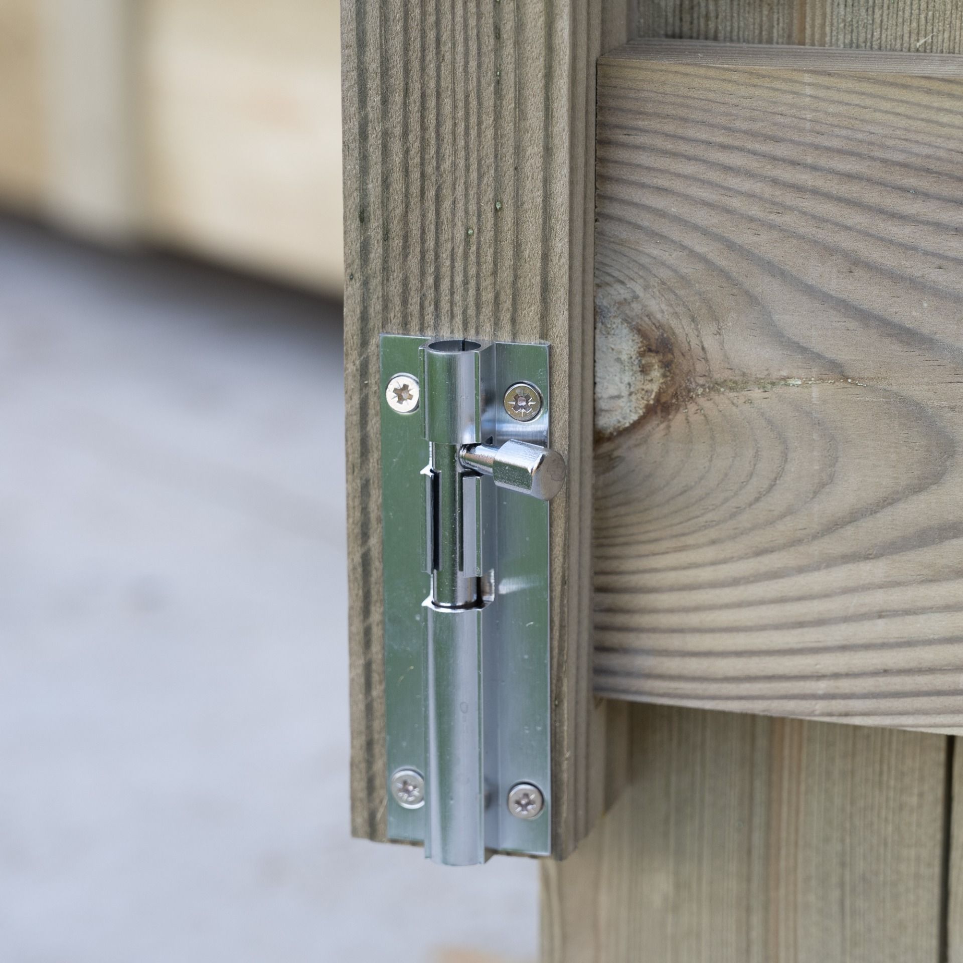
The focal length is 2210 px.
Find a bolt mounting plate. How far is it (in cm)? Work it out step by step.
Position in the image: (502, 615)
Edge pixels: (429, 338), (490, 850)
Size in the image = √((490 - 429)² + (850 - 338)²) = 516 px
Physical size ≈ 10.1 cm
Depth = focal length · physical size / size in the image = 2210 · 10.1 / 516 = 43.3 cm
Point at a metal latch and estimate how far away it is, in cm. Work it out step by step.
Position in the image: (469, 596)
Edge pixels: (461, 342), (473, 862)
Size in the image = √((473 - 461)² + (862 - 342)²) = 520 px
Physical size ≈ 10.1 cm
Depth = focal length · physical size / size in the image = 2210 · 10.1 / 520 = 42.9 cm
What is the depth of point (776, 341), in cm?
41.9
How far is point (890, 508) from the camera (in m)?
0.419
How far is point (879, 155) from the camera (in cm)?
40.3
